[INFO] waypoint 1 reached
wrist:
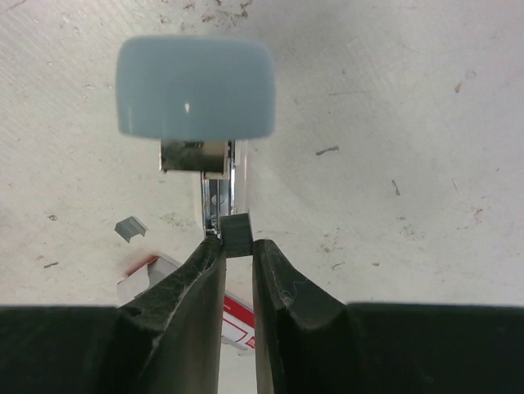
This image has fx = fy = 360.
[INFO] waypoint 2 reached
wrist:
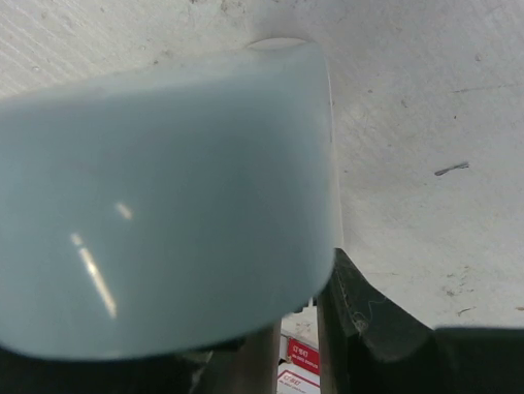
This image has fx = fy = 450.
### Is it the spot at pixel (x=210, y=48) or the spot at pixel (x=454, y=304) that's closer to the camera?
The spot at pixel (x=210, y=48)

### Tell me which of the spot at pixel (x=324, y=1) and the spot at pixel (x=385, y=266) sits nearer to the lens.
The spot at pixel (x=324, y=1)

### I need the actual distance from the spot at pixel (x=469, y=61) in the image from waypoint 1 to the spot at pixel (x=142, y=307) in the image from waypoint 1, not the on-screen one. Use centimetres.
17.8 centimeters

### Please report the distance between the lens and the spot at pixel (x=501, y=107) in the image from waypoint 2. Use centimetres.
13.8 centimeters

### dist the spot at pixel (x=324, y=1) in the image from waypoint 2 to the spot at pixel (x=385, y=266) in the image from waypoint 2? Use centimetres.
12.3 centimeters

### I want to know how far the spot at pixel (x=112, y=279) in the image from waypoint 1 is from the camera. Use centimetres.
25.9 centimeters

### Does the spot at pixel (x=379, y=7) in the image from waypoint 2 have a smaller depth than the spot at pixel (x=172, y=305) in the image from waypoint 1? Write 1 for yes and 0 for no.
0

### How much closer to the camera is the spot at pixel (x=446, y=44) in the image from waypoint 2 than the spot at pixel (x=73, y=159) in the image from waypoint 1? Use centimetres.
6.5 centimeters

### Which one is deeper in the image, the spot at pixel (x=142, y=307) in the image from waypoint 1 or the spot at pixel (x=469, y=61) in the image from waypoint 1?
The spot at pixel (x=469, y=61) in the image from waypoint 1

